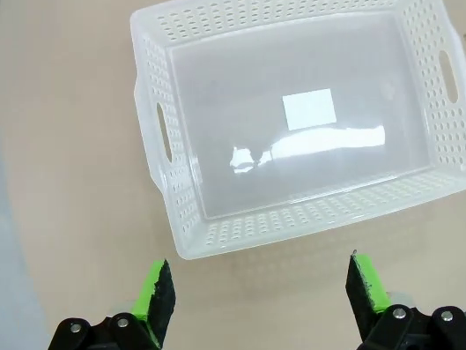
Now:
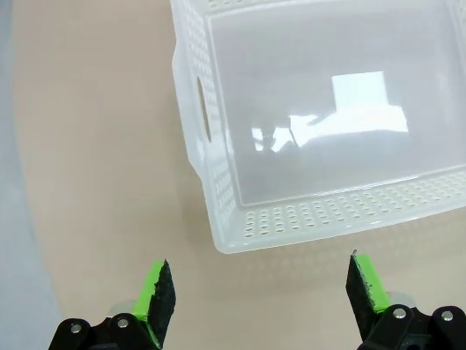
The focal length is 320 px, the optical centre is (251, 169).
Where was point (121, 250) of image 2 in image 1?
[100, 266]
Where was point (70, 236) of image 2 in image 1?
[53, 254]
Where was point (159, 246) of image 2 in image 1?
[134, 260]
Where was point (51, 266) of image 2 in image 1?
[38, 283]
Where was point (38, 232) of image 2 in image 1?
[24, 251]
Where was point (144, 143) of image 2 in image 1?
[117, 165]
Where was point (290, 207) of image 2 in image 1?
[250, 218]
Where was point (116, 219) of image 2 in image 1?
[95, 237]
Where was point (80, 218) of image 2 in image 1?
[62, 236]
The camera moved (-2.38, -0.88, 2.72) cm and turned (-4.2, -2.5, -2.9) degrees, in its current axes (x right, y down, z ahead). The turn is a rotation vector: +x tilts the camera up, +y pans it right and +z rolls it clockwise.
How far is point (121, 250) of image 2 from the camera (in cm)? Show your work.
In image 1: (100, 266)
Lens distortion: too large to triangulate
Estimated depth: about 31.1 cm
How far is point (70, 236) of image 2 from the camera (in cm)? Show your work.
In image 1: (53, 254)
Lens distortion: too large to triangulate
Estimated depth: about 31.3 cm
